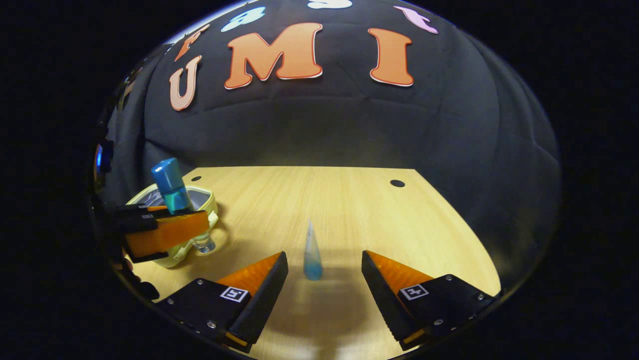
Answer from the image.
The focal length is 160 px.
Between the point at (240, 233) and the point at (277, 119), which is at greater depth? The point at (277, 119) is farther.
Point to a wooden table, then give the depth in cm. (379, 225), 36.0 cm
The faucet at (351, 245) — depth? No faucet in view, so I can't say.
